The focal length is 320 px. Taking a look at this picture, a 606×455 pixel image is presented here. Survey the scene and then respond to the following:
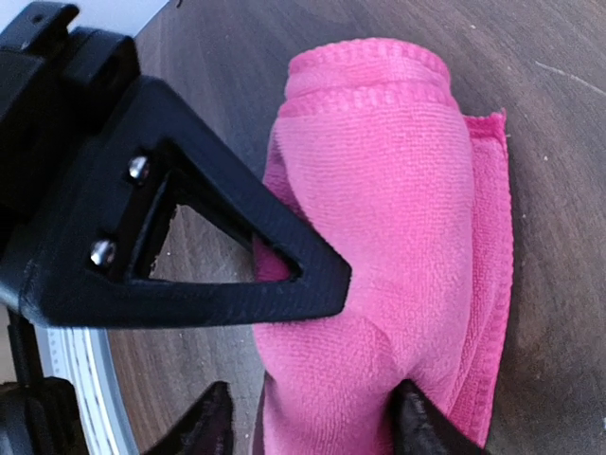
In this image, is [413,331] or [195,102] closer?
[413,331]

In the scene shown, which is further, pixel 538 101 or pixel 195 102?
pixel 195 102

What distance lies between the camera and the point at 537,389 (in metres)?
0.09

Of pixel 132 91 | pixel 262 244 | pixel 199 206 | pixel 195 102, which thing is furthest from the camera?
pixel 195 102

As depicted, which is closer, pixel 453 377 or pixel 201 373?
pixel 453 377

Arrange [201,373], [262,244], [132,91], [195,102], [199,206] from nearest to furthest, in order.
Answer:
[132,91] < [262,244] < [199,206] < [201,373] < [195,102]

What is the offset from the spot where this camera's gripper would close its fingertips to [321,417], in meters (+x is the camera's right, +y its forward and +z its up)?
(0.002, -0.022, 0.007)

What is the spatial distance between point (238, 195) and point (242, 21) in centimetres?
20.2

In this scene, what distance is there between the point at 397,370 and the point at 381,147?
5.3cm

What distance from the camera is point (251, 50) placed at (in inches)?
7.70

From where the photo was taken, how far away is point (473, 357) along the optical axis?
9.9cm

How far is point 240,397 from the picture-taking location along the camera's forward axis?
148 mm

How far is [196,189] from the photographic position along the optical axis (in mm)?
95

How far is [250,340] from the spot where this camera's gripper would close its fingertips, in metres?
0.07

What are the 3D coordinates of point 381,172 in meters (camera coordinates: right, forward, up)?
(0.016, 0.070, 0.012)

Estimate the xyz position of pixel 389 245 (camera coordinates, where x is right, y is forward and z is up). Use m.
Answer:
(0.019, 0.073, -0.004)

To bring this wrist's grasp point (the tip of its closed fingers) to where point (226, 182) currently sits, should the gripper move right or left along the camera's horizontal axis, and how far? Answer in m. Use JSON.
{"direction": "left", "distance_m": 0.022}

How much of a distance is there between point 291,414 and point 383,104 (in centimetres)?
7.9

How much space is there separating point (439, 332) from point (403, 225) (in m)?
0.03

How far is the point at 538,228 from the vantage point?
0.331 ft

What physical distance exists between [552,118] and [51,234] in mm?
171

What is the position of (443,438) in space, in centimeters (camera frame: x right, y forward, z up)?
(3.1, 5.7, -4.8)

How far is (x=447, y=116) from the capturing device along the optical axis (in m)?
0.07

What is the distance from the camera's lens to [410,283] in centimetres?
7.2

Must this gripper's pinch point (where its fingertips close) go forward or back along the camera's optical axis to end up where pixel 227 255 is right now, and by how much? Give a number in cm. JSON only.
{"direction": "forward", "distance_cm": 7.6}

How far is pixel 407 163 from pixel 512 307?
0.08m

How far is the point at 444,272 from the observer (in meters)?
0.07
